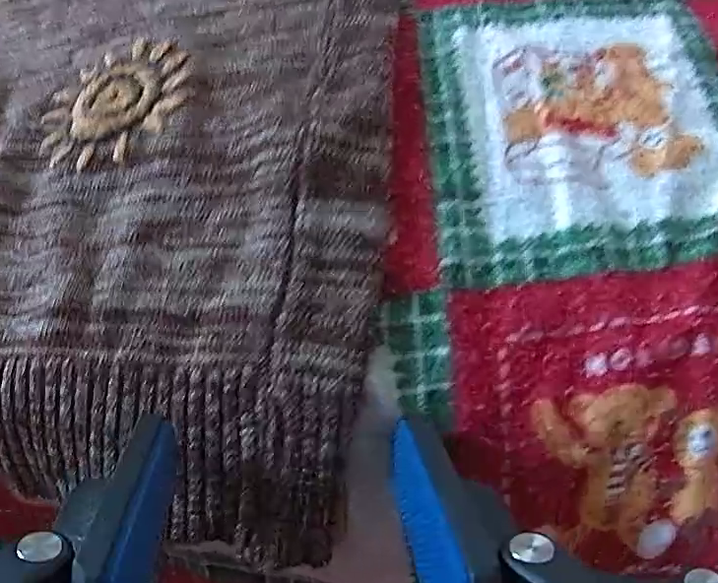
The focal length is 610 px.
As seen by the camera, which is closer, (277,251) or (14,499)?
(277,251)

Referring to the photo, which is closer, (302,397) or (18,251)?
(302,397)

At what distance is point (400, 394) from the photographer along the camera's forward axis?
12.8 cm

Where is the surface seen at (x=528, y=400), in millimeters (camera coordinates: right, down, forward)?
(36, 23, 125)

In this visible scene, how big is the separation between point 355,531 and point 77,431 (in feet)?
0.231

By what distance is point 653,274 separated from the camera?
0.128 m

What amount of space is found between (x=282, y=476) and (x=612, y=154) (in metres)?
0.111

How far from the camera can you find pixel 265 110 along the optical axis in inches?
6.29

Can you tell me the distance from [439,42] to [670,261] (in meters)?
0.092

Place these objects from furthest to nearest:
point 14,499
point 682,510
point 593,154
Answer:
1. point 14,499
2. point 593,154
3. point 682,510

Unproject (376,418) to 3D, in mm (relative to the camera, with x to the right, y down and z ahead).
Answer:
(4, 27, 127)

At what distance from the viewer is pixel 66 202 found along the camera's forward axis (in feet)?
0.526

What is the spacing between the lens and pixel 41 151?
0.573 feet

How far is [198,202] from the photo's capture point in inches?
6.01

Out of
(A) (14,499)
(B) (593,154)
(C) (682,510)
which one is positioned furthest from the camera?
(A) (14,499)

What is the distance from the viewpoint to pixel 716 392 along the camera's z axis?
0.117 meters

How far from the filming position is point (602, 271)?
0.426 feet

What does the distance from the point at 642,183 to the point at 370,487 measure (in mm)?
97

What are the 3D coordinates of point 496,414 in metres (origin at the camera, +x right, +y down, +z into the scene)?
(0.030, 0.026, 0.125)

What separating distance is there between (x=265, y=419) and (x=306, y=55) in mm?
107

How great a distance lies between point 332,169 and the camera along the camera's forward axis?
0.146 meters

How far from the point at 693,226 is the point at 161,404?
133 mm

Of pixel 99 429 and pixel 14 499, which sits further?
pixel 14 499
